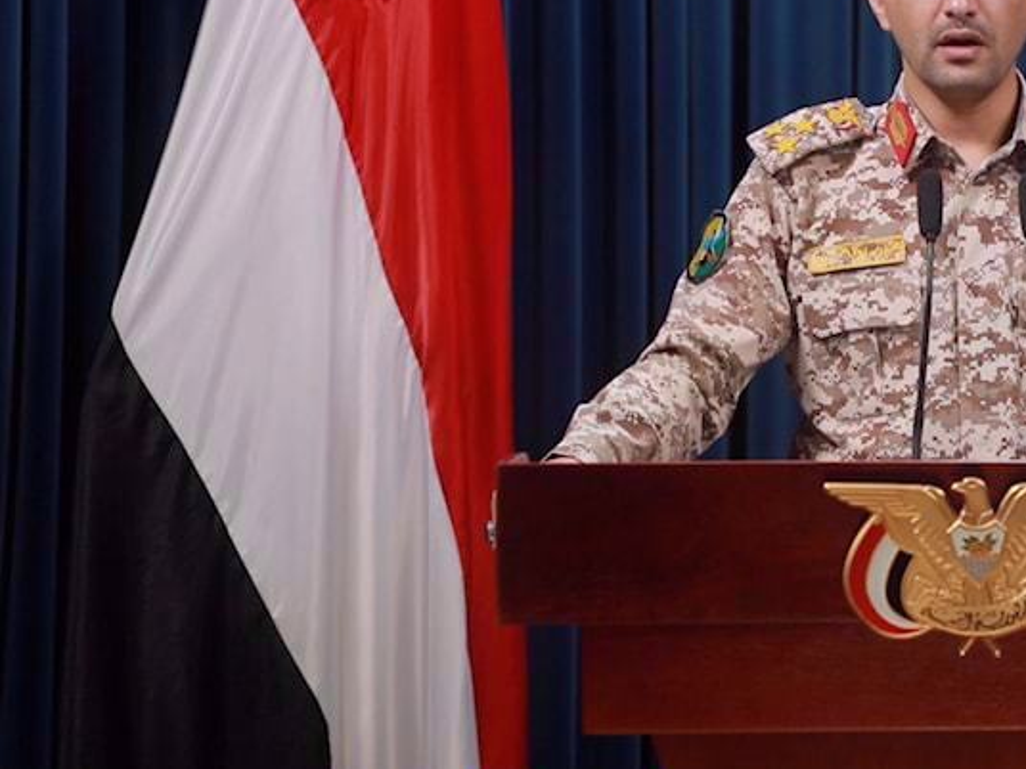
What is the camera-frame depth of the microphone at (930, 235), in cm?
602.0
